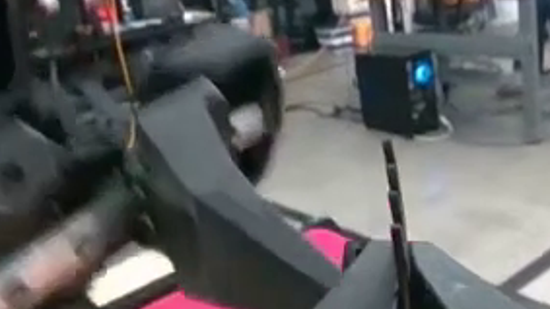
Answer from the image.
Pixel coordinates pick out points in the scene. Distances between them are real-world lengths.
Query: I'd like to know the distance between the point at [545, 135] and the point at [68, 261]. Roughly is fine. Don't use digits.
Result: three hundred thirty-eight centimetres
Query: Of the point at [422, 55] and the point at [68, 261], which one is farther from the camera?
Result: the point at [422, 55]
Query: If I'm looking through this camera, how far away is the point at [545, 135]? Roughly is fine. Don't use digits.
Result: three hundred twenty centimetres
Query: Length of the straight line joining the point at [255, 282] and the point at [537, 280]? Roughly is fine. Don't use digits.
Result: two hundred seven centimetres
Query: What depth would a depth sensor at the camera report for the point at [32, 197]? Roughly is fine. Don't use digits.
Result: sixteen centimetres
